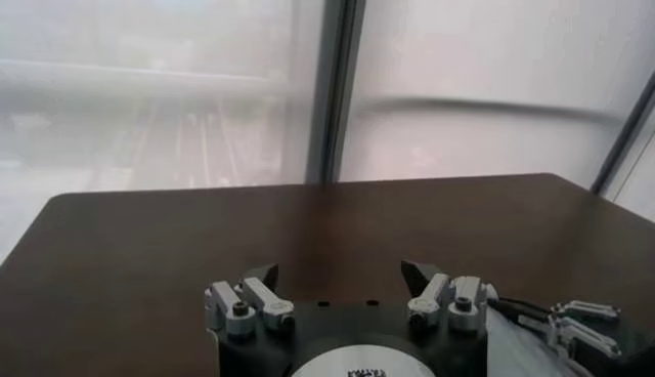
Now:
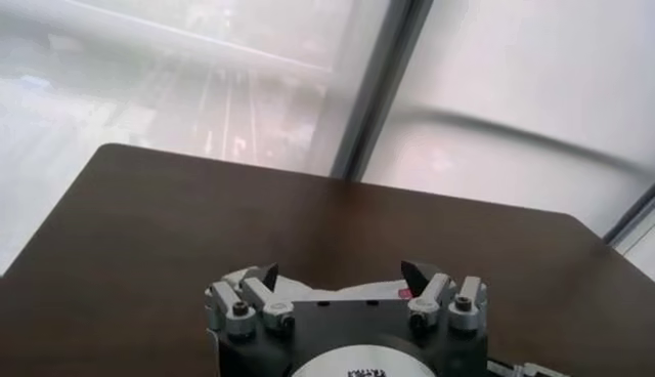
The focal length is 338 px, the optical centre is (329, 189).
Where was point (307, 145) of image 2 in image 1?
[279, 158]
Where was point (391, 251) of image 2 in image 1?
[380, 243]
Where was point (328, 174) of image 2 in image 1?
[303, 181]
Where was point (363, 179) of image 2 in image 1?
[340, 179]
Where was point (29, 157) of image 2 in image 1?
out of view
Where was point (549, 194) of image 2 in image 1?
[527, 158]
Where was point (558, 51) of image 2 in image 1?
[500, 18]
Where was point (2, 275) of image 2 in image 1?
out of view
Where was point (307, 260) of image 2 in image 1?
[294, 270]
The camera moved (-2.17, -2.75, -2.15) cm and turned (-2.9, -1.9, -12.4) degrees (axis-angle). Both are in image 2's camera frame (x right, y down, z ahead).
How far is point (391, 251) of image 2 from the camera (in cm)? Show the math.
In image 1: (380, 243)
Lens distortion: small
Corrected for the turn = (380, 243) rotated by (2.9, 1.9, 12.4) degrees = (380, 237)
Disparity in y = 237 − 251 = -14 px
Pixels from centre = 237 − 189 = 48 px
Depth = (focal length × move down − pixels from centre × move ahead) / disparity = (338 × (-2.75) − 48 × (-2.15)) / (-14) = (-929.5 − (-103.2)) / (-14) = -826.3 / (-14) = 59.0 cm
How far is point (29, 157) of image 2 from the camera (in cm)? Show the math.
In image 1: out of view, so can't triangulate
Estimated depth ≈ 75.1 cm
